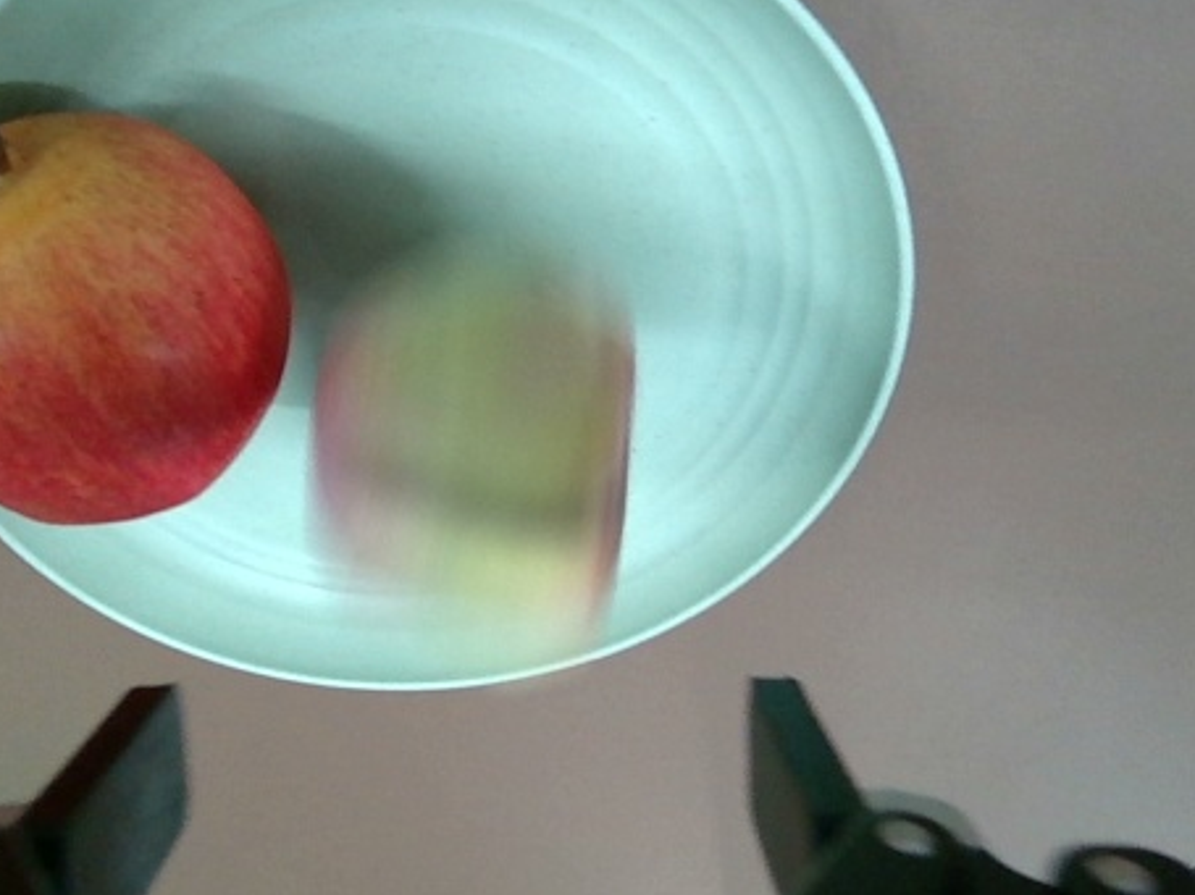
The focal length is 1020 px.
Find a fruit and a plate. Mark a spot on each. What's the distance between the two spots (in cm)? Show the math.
Fruit: at (74, 303), depth ≈ 17.6 cm
Plate: at (418, 38), depth ≈ 20.4 cm
Difference across the image ≈ 7.9 cm
Depth difference = 20.4 − 17.6 = 2.8 cm
Distance = √(difference across the image² + depth difference²) = √(7.9² + 2.8²) = 8.4 cm
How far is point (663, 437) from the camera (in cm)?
26.7
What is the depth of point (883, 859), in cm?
10.8
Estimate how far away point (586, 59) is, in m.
0.209
